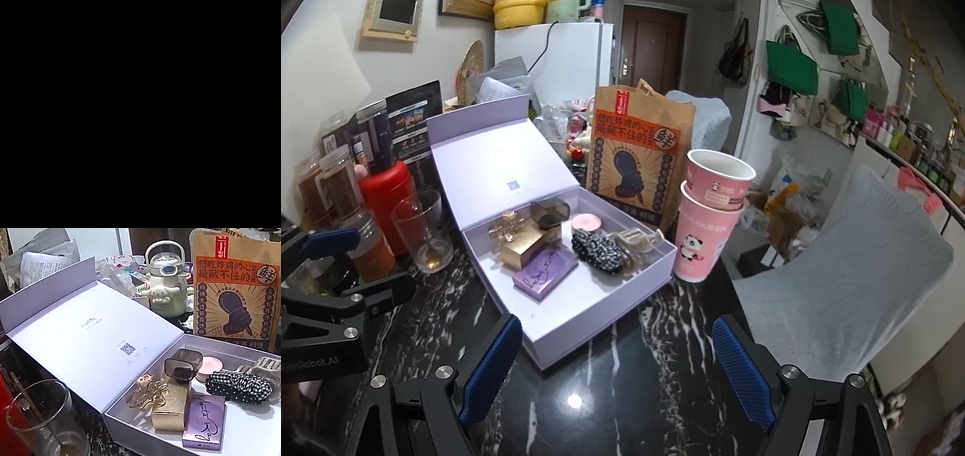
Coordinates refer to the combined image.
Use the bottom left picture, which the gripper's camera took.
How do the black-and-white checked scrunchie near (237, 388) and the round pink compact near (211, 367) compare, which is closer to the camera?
The black-and-white checked scrunchie, it seems.
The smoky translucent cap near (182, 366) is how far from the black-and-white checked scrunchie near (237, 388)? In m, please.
0.087 m
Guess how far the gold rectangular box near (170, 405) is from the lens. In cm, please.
Its depth is about 32.4 cm.
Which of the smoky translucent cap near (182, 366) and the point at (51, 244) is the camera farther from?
The point at (51, 244).
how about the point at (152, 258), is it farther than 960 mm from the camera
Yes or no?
no
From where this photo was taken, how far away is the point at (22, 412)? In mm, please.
Looks like 297 mm.
